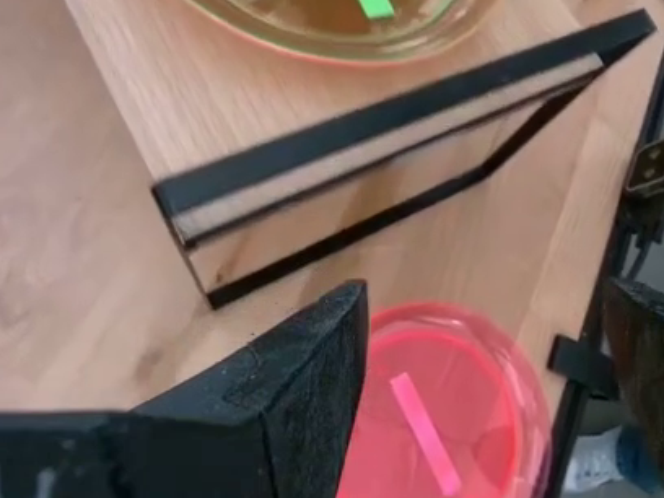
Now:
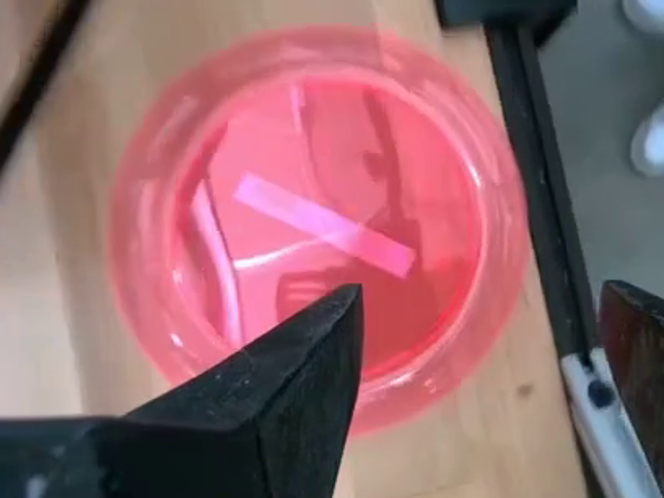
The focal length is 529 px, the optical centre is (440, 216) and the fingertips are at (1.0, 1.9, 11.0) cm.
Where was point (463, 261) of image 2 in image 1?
out of view
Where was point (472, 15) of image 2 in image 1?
[565, 370]
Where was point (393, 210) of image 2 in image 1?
[463, 451]
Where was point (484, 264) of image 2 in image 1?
out of view
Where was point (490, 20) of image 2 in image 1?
[572, 378]
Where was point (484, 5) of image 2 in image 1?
[572, 368]
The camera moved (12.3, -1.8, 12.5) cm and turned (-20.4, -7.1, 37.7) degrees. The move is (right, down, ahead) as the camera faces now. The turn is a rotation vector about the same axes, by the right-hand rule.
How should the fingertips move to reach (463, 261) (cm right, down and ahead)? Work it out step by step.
Same point in image 1: out of view, so can't triangulate
Depth: about 22.4 cm
Right of the camera = (x - centre x) * depth / focal length = (463 - 440) * 22.4 / 529 = 1.0 cm
Down from the camera = (y - centre y) * depth / focal length = (261 - 216) * 22.4 / 529 = 1.9 cm
From the fingertips = (right, down, depth) - fingertips = (1.0, 1.9, 22.4) - (1.0, 1.9, 11.0) = (0.0, 0.0, 11.4) cm
If I closed now, would that point be between the fingertips? no
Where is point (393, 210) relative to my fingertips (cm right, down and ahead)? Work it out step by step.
Same point in image 1: (463, 451)
Lens distortion: small
With the camera's turn undone = (463, 451) rotated by (20.4, 7.1, -37.7) degrees = (596, 185)
Disparity in x = 596 - 393 = 203 px
Pixels from centre = 596 - 440 = 156 px
Depth = (focal length * move right - pixels from centre * move ahead) / disparity = (529 * 12.3 - 156 * 12.5) / 203 = (6506.7 - 1950) / 203 = 4556.7 / 203 = 22.4 cm
Right of the camera = (x - centre x) * depth / focal length = (393 - 440) * 22.4 / 529 = -2.0 cm
Down from the camera = (y - centre y) * depth / focal length = (210 - 216) * 22.4 / 529 = -0.3 cm
From the fingertips = (right, down, depth) - fingertips = (-2.0, -0.3, 22.4) - (1.0, 1.9, 11.0) = (-3.0, -2.2, 11.4) cm
If I closed now, would that point be between the fingertips? no
